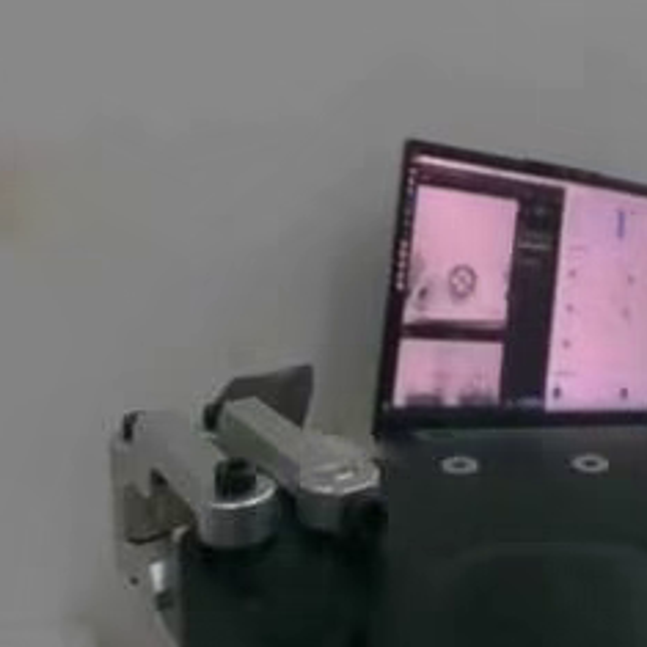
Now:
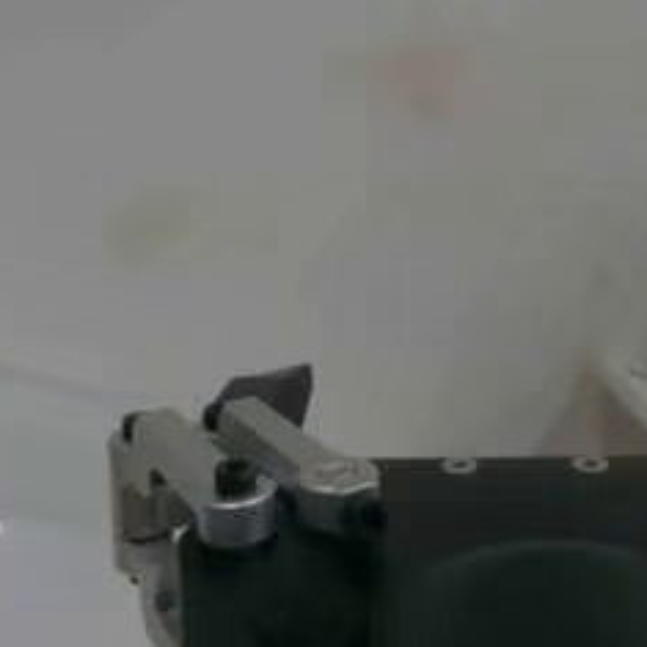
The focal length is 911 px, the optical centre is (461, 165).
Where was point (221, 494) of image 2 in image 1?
on the gripper
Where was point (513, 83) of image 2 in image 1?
[93, 177]
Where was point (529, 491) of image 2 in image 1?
on the gripper
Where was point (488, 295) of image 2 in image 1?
[119, 395]
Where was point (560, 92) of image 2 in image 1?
[146, 174]
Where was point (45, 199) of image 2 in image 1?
out of view
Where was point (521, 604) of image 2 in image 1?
on the gripper
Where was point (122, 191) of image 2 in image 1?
out of view
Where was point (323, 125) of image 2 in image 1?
out of view
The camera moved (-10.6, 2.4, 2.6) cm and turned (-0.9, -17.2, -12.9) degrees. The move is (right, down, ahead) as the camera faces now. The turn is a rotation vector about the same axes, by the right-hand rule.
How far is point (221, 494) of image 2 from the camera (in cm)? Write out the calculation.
Same point in image 1: it moves with the camera, so can't triangulate
Depth by eye ~ 14.8 cm
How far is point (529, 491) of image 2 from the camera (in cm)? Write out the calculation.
Same point in image 1: it moves with the camera, so can't triangulate
Depth by eye ~ 15.8 cm
